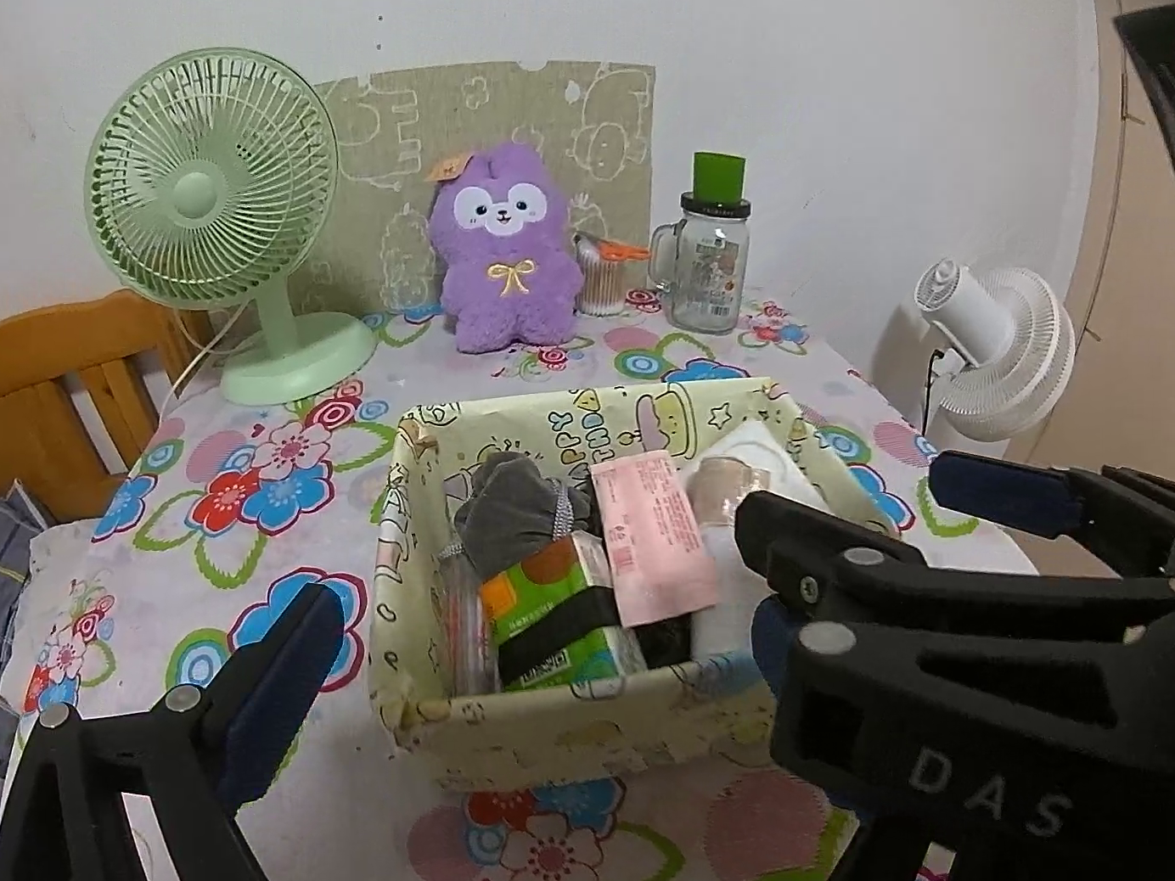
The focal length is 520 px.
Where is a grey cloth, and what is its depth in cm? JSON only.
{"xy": [518, 511], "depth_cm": 22.1}
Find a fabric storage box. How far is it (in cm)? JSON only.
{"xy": [607, 726], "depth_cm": 13.3}
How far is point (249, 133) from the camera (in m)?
0.27
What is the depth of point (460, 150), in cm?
49.9
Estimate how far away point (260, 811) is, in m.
0.17
